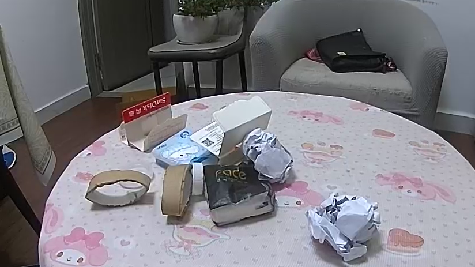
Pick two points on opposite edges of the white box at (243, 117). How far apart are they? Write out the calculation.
Real size ~ 8.1 cm
Edges: (202, 145), (266, 103)
Apparent size = sqrt((266 - 202)**2 + (145 - 103)**2) = 77 px
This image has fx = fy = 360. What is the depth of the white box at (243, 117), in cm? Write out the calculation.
Depth = focal length * real size / apparent size = 360 * 8.1 / 77 = 37.9 cm
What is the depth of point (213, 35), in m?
1.598
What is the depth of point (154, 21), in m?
2.741
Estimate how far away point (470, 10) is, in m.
1.432
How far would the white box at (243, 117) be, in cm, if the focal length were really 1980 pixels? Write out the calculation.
Depth = focal length * real size / apparent size = 1980 * 8.1 / 77 = 208.3 cm
